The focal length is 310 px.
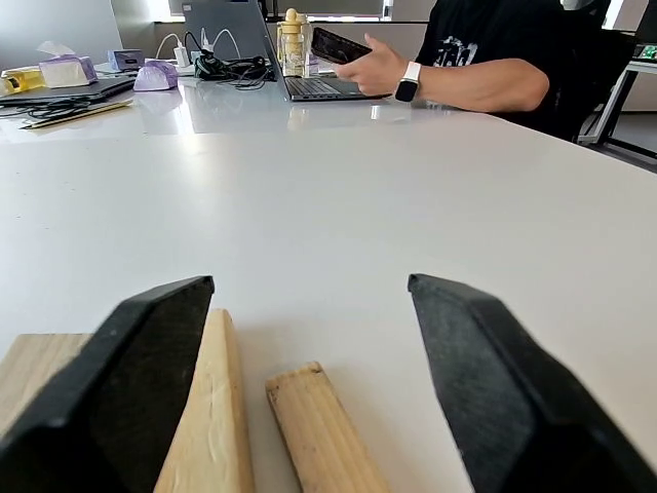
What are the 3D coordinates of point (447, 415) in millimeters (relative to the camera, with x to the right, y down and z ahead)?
(32, 38, 79)

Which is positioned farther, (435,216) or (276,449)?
(435,216)

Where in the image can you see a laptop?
(307, 86)

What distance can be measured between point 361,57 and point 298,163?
387 mm

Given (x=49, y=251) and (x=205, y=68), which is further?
(x=205, y=68)

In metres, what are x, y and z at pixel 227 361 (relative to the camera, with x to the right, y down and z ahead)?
(-0.036, 0.036, 0.118)

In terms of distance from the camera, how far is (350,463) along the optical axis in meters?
0.099

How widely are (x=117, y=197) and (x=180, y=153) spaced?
0.403 feet

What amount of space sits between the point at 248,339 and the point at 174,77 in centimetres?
91.7

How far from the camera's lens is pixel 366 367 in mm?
143

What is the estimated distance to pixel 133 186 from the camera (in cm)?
30.6

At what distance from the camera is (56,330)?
160mm

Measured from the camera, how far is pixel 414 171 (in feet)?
1.122

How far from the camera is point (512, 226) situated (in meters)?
0.248

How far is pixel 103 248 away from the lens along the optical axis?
22.1 cm

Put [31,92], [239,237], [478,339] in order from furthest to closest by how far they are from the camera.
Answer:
[31,92] > [239,237] > [478,339]

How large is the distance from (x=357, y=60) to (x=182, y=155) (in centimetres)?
39.9

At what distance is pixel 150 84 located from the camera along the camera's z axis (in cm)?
79.2
